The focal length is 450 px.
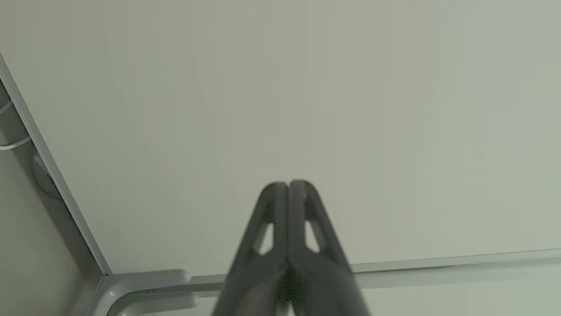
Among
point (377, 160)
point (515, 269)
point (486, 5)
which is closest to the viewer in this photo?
point (486, 5)

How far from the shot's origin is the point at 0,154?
0.75 metres

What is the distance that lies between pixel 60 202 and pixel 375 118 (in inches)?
24.79

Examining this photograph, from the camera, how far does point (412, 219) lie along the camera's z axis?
31.50 inches

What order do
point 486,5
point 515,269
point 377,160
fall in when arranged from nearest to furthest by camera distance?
1. point 486,5
2. point 377,160
3. point 515,269

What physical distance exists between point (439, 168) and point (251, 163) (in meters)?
0.32

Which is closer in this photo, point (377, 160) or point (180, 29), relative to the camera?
point (180, 29)

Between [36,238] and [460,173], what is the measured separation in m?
0.76

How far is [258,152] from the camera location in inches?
29.06

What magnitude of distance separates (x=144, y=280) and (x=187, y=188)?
10.32 inches

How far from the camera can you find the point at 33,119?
28.54 inches

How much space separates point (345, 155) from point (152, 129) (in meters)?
0.32

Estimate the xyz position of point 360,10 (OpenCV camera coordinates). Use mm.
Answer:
(112, -205, 611)

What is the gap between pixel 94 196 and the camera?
0.80m

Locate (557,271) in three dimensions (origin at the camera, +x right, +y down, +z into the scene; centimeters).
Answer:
(55.1, 22.6, 84.5)

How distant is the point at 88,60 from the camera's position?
2.189ft

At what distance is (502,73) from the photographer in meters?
0.65

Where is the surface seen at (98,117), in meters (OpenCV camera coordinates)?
(-0.288, -0.065, 0.718)

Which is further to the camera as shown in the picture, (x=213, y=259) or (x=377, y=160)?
(x=213, y=259)

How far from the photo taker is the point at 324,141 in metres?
0.72

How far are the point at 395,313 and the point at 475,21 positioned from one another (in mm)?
619

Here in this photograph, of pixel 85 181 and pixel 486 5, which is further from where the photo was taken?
pixel 85 181

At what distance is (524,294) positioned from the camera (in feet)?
2.91
